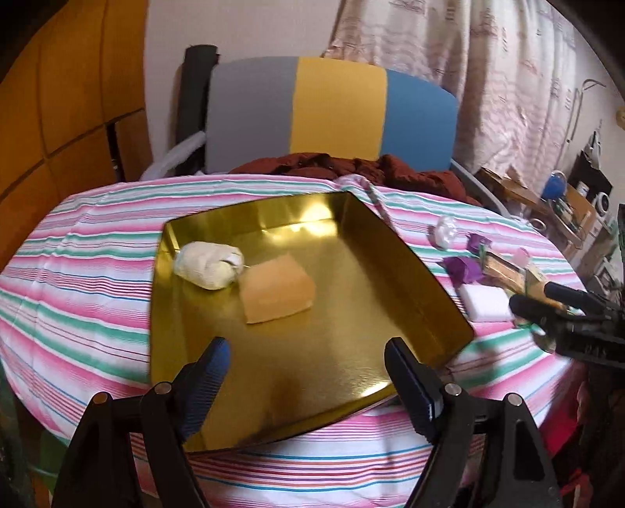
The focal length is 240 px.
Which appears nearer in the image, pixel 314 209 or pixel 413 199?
pixel 314 209

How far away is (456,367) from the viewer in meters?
0.210

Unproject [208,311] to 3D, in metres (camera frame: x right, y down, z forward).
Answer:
(-0.107, 0.042, 0.241)

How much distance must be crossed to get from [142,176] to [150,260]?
1.550 ft

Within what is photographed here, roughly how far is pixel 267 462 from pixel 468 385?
0.213 metres

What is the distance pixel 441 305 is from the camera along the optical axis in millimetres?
223

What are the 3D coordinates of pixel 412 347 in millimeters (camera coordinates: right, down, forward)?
(112, 79, 230)

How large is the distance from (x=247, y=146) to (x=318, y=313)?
902mm

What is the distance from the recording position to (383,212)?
1.319ft

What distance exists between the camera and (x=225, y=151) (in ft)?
2.962

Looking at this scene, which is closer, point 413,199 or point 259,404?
point 259,404

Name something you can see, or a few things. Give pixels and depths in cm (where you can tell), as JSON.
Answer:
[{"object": "gold metal tray", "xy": [426, 281], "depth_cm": 24.0}, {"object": "tan block", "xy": [277, 293], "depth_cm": 23.1}, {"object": "curtain", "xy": [488, 78]}, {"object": "white block", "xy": [486, 301], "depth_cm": 26.7}]

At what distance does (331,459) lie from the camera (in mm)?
150

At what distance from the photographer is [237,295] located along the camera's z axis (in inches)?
10.22

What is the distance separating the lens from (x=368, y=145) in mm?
884

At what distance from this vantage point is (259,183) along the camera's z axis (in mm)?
460

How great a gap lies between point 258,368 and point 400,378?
0.147m

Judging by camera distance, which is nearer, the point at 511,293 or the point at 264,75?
the point at 511,293
